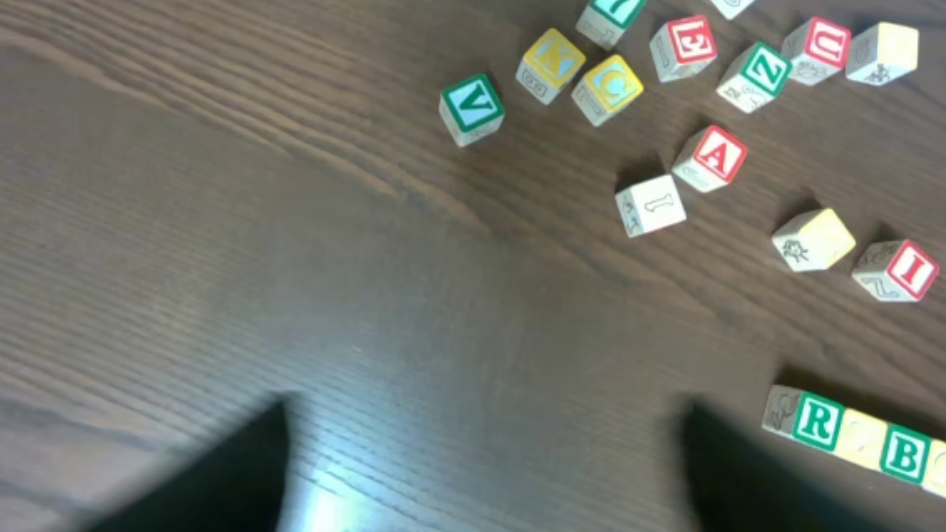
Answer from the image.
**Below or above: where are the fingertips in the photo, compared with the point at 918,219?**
below

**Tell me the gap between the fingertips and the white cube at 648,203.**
roughly 26.6cm

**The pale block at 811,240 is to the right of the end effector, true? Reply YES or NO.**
YES

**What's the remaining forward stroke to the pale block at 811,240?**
roughly 23.8cm

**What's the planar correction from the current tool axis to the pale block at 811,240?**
right 21.0cm, down 8.4cm

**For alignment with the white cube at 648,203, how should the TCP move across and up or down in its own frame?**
right 10.2cm, down 5.9cm

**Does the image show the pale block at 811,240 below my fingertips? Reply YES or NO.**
NO

